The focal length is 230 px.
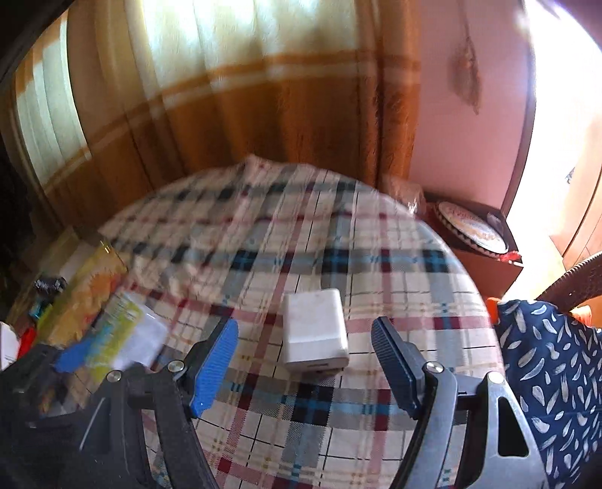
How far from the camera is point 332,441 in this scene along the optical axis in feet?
0.316

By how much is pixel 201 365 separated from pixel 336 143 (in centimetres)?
56.3

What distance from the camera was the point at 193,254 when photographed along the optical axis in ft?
0.719

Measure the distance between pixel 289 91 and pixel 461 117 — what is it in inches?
19.32

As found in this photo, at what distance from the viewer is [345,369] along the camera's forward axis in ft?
0.412

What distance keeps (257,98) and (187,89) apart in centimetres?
20.3

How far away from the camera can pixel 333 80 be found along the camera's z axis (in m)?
0.399

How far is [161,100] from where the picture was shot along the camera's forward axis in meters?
0.422

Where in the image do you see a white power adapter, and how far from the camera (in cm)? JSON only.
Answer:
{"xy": [314, 333], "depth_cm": 12.7}

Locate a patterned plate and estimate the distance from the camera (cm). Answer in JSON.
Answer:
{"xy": [470, 230], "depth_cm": 50.2}

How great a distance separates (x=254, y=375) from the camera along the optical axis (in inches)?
5.20

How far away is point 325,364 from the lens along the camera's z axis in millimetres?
122

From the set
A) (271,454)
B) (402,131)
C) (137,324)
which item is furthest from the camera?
(402,131)

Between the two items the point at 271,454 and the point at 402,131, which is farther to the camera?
the point at 402,131

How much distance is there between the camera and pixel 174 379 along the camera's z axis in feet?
0.214

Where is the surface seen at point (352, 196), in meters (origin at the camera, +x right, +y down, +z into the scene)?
(0.052, -0.067, 0.235)

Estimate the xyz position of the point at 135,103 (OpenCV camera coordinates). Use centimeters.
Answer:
(-50.5, -46.9, 43.2)

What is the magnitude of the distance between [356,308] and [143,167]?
0.788 metres

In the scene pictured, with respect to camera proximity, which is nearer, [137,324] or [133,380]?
[133,380]
